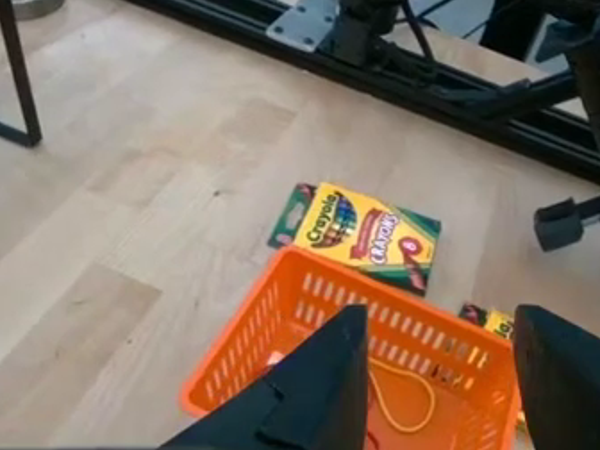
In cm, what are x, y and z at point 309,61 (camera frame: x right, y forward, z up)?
(1.1, 56.1, 15.7)

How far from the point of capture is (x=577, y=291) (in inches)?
16.45

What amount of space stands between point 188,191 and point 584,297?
0.308m

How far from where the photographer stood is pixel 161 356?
34.4 centimetres

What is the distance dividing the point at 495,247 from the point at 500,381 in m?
0.149

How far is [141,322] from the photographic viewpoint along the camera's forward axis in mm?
359

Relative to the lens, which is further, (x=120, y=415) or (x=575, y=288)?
(x=575, y=288)

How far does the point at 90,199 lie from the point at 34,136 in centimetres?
6.8

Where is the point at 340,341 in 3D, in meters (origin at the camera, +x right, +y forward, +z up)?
(0.006, 0.088, -0.018)

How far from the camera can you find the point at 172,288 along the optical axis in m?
0.377

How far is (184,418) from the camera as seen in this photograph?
32.1 cm

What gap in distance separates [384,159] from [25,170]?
0.881 feet

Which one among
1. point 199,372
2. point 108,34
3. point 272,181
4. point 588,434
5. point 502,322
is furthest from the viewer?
point 108,34

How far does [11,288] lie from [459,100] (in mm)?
390

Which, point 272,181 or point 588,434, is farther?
point 272,181

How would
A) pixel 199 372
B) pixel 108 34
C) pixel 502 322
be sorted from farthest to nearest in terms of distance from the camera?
pixel 108 34 > pixel 502 322 > pixel 199 372

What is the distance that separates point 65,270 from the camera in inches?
14.86

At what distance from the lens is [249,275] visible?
1.283 feet

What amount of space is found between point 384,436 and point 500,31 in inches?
25.37

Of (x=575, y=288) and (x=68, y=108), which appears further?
(x=68, y=108)

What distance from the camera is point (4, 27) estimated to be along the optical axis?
377 millimetres

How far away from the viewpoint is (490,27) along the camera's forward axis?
0.781m

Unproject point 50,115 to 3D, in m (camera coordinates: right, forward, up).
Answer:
(-0.187, 0.472, 0.084)
